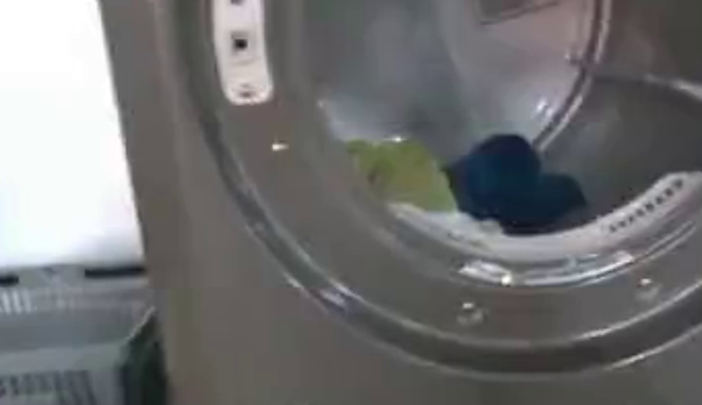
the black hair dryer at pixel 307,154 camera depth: black hair dryer not found
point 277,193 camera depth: 6.9 centimetres
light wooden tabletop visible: no
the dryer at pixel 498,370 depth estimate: 7.5 centimetres
